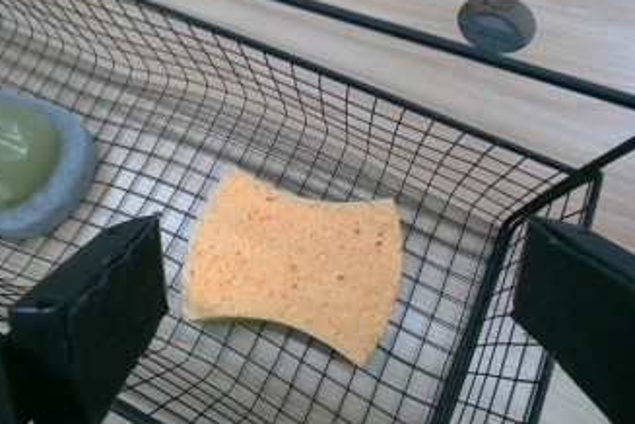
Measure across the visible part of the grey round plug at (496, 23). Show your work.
Physical size ≈ 4.9 cm
Opposite edges: (457, 23), (534, 23)
Size in the image = 534 − 457 = 77 px
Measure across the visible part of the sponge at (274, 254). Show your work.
Physical size ≈ 9.9 cm
Opposite edges: (194, 232), (397, 289)
Size in the image = √((397 − 194)² + (289 − 232)²) = 211 px
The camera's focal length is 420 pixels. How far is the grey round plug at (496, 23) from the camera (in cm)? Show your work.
Depth = focal length × physical size / size in the image = 420 × 4.9 / 77 = 26.7 cm
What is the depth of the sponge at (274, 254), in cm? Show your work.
Depth = focal length × physical size / size in the image = 420 × 9.9 / 211 = 19.7 cm
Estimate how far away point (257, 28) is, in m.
0.279
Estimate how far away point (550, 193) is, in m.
0.176
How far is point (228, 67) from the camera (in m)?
0.268
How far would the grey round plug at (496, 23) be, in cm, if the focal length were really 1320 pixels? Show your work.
Depth = focal length × physical size / size in the image = 1320 × 4.9 / 77 = 84.0 cm
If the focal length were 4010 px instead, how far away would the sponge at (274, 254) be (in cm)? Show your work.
Depth = focal length × physical size / size in the image = 4010 × 9.9 / 211 = 188.1 cm
